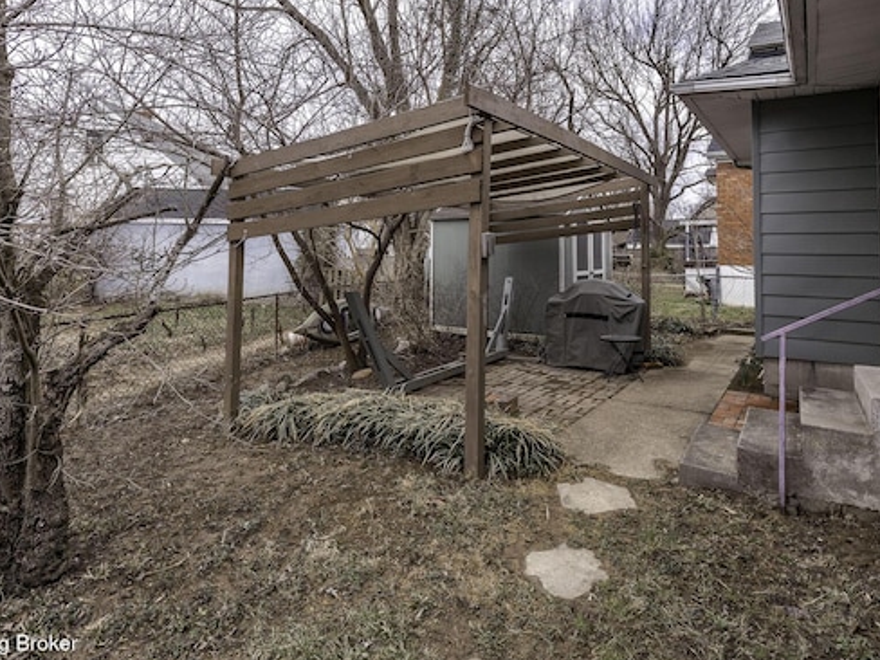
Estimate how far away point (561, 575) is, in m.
2.27
